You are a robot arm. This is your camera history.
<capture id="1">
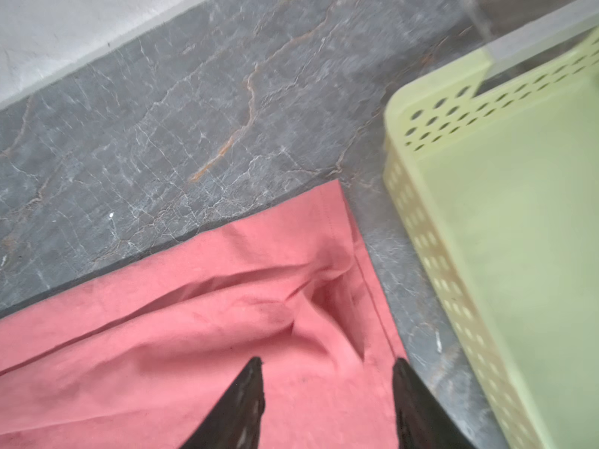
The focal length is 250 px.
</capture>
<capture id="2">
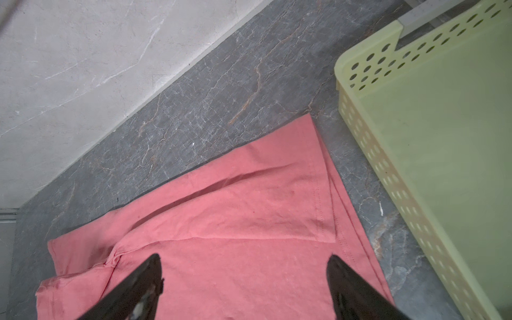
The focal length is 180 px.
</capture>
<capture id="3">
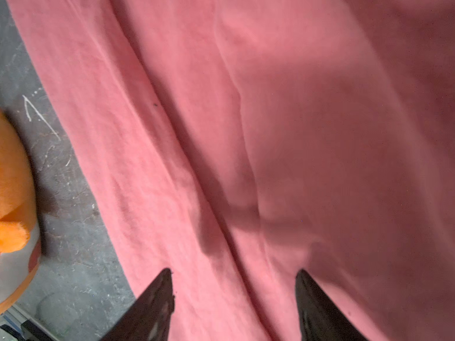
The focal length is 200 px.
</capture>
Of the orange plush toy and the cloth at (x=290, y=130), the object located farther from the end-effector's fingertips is the orange plush toy.
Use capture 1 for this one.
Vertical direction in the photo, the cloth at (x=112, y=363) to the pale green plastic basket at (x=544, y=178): up.
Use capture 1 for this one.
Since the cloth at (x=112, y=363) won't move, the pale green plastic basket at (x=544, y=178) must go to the left in the image to meet it.
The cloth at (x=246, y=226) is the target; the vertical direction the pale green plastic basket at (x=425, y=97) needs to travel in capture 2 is down.
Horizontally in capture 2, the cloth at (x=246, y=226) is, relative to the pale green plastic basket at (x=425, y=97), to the left.
